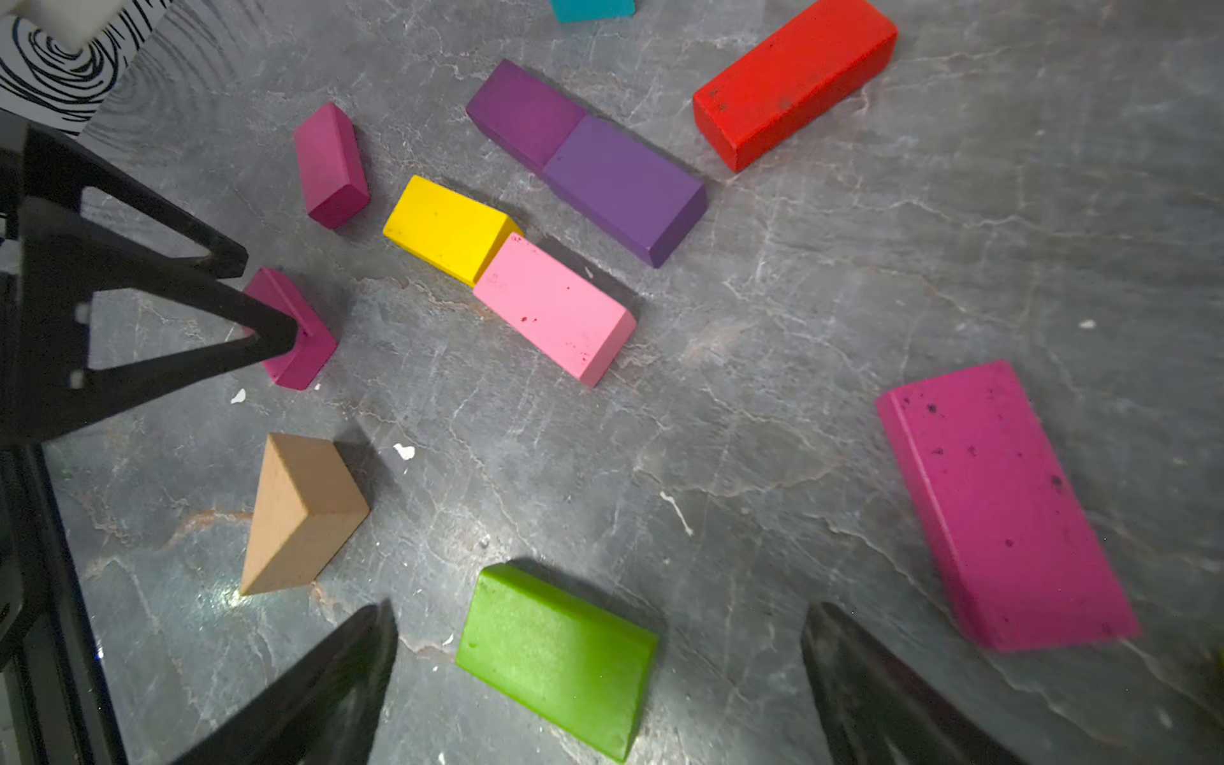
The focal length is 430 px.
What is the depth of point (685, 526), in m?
0.14
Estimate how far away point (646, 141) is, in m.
0.18
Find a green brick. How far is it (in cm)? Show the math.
Location: (556, 656)
Opposite edges: (473, 593), (645, 698)
Apparent size = √((645 - 473)² + (698 - 593)²) = 202 px
Physical size ≈ 6.1 cm
Depth = focal length · physical size / apparent size = 430 · 6.1 / 202 = 13.0 cm
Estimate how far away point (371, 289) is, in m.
0.21
